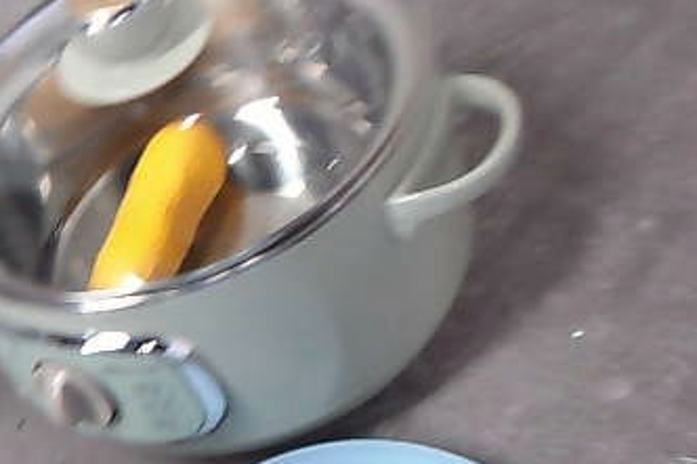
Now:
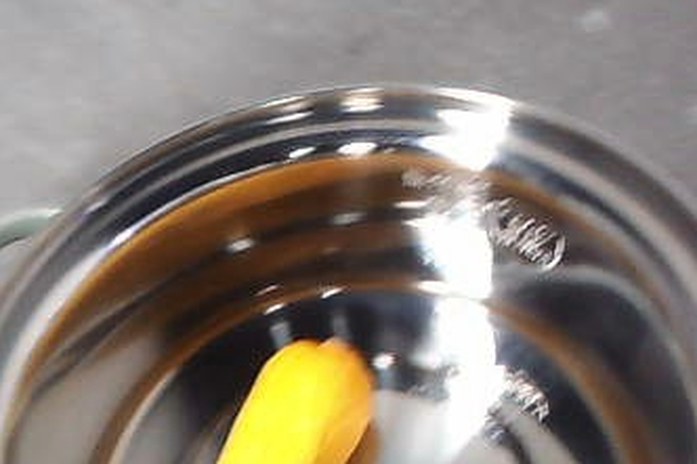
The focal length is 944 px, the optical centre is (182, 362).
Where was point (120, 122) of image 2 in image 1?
hidden
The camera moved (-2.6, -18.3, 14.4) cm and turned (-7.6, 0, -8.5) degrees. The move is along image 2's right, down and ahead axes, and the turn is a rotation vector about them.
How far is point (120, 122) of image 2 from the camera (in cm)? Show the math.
Match in image 1: hidden, so can't triangulate
Depth by eye ≈ 53.8 cm
